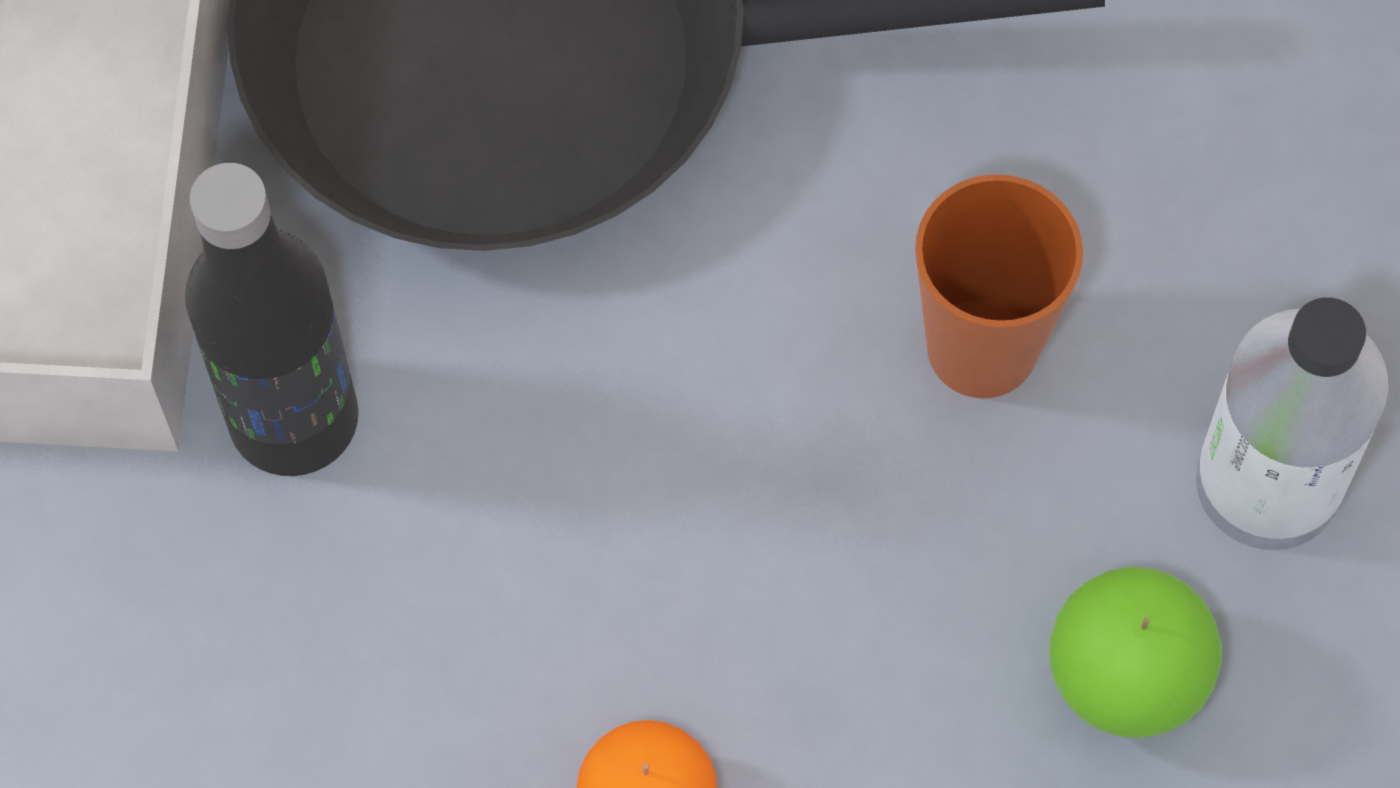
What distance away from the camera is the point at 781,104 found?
65.77 inches

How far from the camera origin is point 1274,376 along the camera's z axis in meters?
1.463

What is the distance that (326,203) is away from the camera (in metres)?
1.602

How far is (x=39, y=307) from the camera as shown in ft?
5.345

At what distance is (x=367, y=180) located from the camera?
165.2cm

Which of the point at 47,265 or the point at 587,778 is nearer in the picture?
the point at 587,778

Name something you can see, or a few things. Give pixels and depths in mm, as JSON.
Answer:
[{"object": "cup", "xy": [994, 275], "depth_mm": 1607}]

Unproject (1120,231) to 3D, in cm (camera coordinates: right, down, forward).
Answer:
(19.6, -7.6, 164.4)

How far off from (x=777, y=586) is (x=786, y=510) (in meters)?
0.037

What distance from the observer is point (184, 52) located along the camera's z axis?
5.208ft

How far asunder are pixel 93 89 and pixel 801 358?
1.187 feet

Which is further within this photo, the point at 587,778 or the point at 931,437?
the point at 931,437

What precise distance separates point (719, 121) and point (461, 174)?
0.125 meters

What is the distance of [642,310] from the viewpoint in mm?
1630

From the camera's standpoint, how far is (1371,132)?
5.457 ft

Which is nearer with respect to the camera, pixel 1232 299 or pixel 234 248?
pixel 234 248

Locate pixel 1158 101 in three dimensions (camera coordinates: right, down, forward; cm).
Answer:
(21.7, -13.9, 167.0)

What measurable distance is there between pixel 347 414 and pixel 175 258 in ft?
0.339
